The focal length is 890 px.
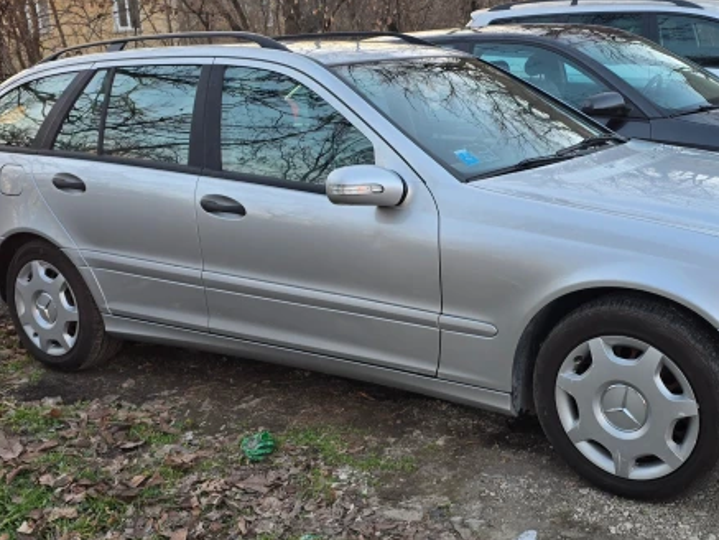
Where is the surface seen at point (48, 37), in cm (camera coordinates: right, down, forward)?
(-762, -573, 2269)

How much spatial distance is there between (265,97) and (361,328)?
1100 millimetres

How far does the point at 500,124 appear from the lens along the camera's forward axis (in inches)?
151

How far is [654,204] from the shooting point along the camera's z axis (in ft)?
9.98

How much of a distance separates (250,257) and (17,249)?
1.65 meters

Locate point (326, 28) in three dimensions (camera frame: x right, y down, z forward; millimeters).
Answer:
(-533, -4029, 15009)

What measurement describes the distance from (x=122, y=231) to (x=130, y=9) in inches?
687

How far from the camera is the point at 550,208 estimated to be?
3093 millimetres

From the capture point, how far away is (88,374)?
4.74 m

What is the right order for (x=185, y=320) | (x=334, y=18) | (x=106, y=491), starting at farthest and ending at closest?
(x=334, y=18) > (x=185, y=320) > (x=106, y=491)

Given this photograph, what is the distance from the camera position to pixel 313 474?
11.3ft

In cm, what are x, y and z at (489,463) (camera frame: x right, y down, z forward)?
(51, 76, 343)

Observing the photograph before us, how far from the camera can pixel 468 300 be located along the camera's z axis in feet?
10.6

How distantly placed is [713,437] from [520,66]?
12.5 feet

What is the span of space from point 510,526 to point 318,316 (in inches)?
46.1

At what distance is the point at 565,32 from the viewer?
621 cm

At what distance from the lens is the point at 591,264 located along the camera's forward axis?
2.94 metres

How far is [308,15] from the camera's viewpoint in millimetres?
15022

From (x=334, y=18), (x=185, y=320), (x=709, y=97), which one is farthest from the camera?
(x=334, y=18)

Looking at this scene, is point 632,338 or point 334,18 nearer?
point 632,338

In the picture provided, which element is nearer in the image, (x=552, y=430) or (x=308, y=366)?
(x=552, y=430)

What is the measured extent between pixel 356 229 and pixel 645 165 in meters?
1.24
